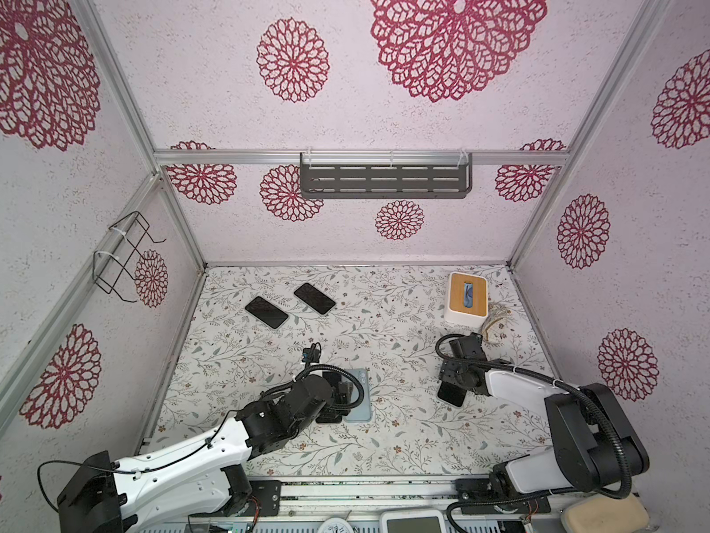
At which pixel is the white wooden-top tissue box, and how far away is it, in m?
(468, 294), 1.109 m
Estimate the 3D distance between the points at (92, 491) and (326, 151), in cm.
87.7
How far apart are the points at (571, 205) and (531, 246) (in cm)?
21.8
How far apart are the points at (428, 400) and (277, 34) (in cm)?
97.1
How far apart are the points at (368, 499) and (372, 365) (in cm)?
34.1
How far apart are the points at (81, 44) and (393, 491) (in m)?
1.21
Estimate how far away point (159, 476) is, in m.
0.45
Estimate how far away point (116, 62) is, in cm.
76.1
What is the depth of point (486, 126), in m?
0.90
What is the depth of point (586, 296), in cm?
92.8
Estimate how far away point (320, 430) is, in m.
0.86
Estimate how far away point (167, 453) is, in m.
0.47
